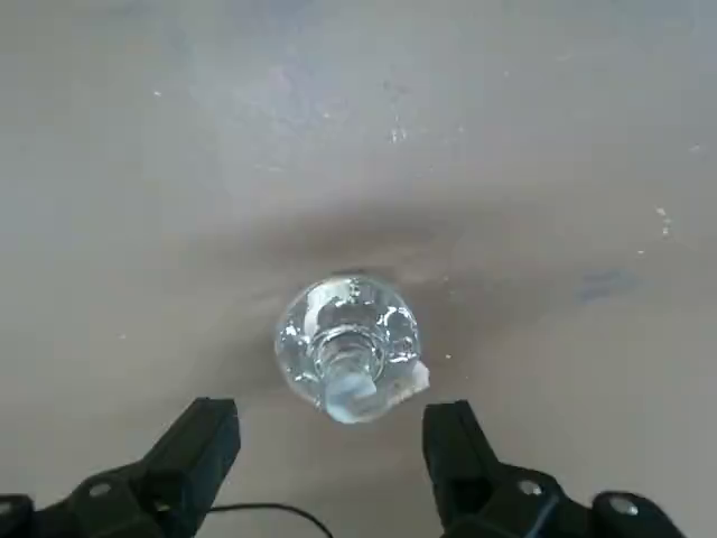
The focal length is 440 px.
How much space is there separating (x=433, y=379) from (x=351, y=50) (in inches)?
8.20

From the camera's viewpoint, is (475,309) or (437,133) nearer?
(437,133)

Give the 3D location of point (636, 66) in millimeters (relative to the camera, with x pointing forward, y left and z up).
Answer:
(249, -160, 120)

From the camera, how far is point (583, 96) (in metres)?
0.252

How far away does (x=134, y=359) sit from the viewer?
10.91 inches

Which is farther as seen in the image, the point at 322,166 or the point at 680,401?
the point at 680,401

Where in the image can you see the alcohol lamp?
(348,348)

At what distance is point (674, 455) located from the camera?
0.315 m

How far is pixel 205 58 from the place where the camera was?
238 mm

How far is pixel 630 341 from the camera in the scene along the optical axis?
290 millimetres

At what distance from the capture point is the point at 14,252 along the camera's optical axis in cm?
25.8

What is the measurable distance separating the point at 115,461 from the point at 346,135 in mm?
267

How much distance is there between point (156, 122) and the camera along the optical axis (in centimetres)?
24.4

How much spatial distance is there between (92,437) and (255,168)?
212 mm

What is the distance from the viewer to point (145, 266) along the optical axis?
26.3 cm

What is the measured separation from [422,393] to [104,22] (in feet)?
0.945

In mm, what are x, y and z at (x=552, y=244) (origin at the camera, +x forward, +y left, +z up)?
(272, -120, 18)

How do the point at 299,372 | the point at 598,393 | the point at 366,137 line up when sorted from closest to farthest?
the point at 366,137
the point at 299,372
the point at 598,393
